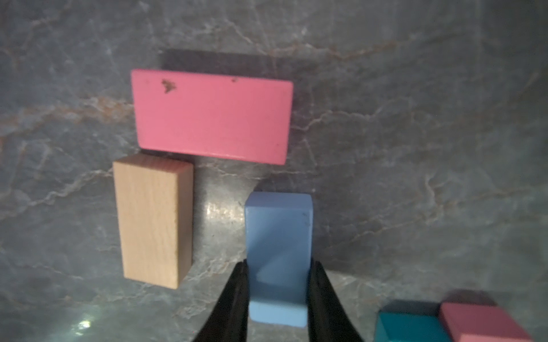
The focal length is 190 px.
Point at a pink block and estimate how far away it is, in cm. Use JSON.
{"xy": [212, 115], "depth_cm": 7.2}
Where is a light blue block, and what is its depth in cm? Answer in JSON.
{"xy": [278, 213], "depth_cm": 8.2}
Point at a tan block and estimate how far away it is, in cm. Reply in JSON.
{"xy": [153, 181], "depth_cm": 8.3}
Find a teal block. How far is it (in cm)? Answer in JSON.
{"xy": [398, 327], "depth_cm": 9.8}
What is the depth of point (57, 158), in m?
0.10
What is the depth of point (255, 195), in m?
0.09
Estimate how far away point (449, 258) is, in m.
0.09
